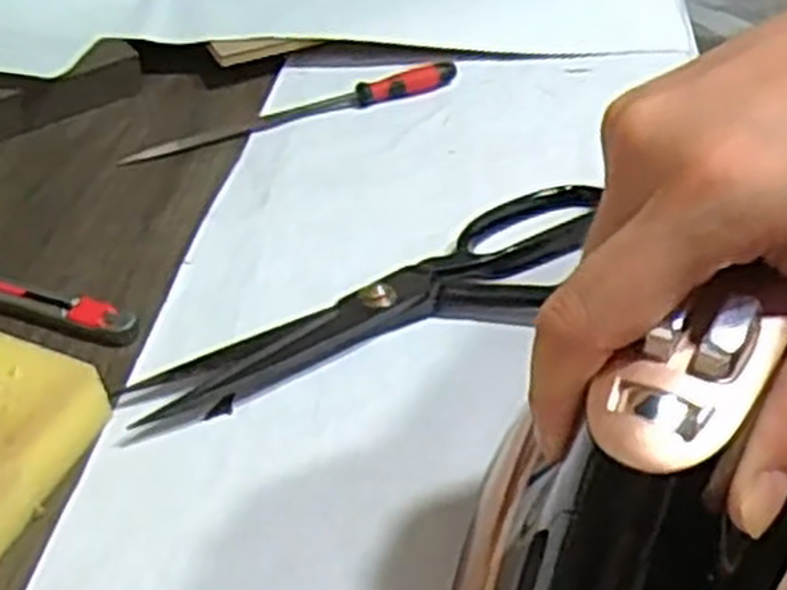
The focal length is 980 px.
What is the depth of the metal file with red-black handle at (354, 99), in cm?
55.0
